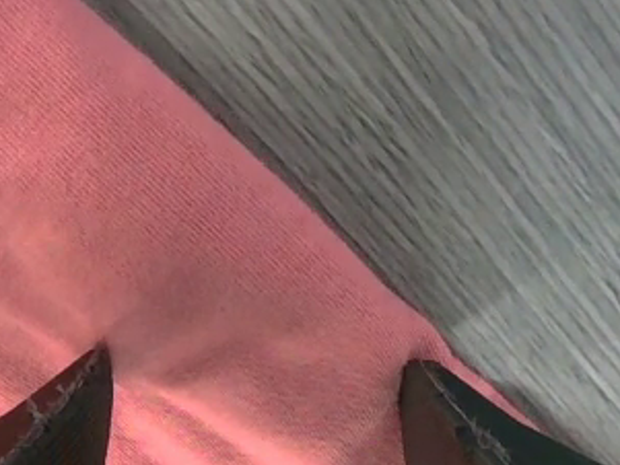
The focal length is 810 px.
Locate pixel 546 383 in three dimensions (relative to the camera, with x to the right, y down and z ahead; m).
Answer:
(0.047, 0.030, 0.160)

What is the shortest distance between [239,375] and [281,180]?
0.038 metres

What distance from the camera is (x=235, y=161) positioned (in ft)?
0.438

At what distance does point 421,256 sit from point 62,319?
0.066 metres

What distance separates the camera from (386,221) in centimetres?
14.3

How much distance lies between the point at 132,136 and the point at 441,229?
5.6 cm

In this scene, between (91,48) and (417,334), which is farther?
(417,334)

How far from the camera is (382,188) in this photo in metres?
0.140

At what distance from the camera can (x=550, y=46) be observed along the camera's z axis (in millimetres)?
131

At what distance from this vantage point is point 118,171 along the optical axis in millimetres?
132

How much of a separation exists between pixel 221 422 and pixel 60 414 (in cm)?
4.6

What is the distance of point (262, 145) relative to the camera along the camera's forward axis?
0.447ft

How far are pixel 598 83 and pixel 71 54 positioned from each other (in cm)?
8.4

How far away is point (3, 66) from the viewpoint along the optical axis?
0.124m

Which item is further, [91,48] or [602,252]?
[602,252]

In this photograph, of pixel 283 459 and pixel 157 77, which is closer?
pixel 157 77

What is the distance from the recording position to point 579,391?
6.33 inches

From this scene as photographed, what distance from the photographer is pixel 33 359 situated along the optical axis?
0.148 metres

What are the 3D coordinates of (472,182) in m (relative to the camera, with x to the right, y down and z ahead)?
(0.028, -0.008, 0.141)

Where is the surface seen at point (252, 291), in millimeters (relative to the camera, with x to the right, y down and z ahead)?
(-10, 10, 143)
